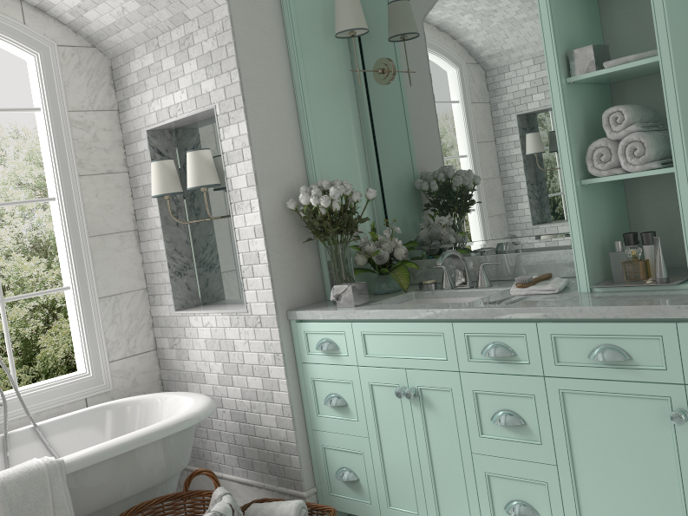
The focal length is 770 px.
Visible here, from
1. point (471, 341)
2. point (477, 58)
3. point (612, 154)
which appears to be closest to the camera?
point (612, 154)

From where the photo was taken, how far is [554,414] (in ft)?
9.76

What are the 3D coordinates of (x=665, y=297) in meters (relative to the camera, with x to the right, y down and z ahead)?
(1.15, 0.14, 2.75)

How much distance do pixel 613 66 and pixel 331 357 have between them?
1871 millimetres

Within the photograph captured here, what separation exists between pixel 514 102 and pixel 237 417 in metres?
2.26

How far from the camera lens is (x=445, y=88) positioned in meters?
3.95

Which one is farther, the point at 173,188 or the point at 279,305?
the point at 173,188

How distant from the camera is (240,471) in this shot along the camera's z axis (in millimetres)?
4376

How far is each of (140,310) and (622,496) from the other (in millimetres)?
3017

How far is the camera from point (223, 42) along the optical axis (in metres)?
3.90

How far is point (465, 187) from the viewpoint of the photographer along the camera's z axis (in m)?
3.96

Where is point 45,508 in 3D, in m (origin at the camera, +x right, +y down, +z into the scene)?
(-1.19, 1.00, 3.13)

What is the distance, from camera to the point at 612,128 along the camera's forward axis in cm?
298

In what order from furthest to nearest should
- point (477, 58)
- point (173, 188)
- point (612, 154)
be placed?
point (173, 188)
point (477, 58)
point (612, 154)

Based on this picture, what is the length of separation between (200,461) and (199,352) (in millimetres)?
688

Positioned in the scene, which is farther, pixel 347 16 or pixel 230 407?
pixel 230 407

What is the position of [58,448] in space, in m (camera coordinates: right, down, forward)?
(-1.48, 0.99, 4.04)

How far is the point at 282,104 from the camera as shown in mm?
4054

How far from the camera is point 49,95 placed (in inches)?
173

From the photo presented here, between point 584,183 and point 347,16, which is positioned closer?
point 584,183

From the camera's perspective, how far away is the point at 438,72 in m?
3.97

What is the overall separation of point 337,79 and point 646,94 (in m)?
1.71

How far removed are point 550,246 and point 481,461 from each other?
107 cm
